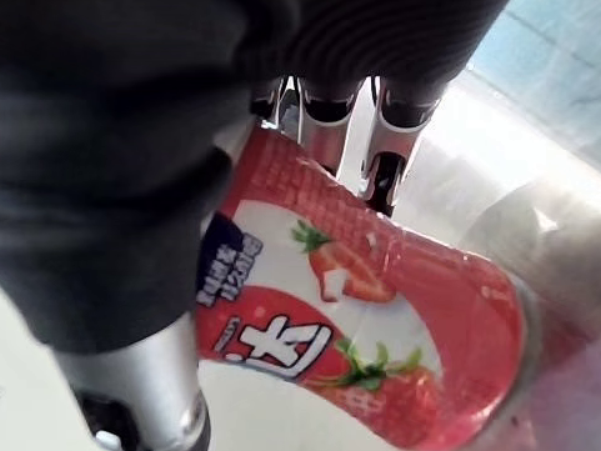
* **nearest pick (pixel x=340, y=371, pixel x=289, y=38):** pixel x=289, y=38
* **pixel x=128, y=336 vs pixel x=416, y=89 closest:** pixel x=128, y=336
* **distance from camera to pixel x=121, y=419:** 6.8 centimeters
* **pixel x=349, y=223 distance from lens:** 9.8 centimeters
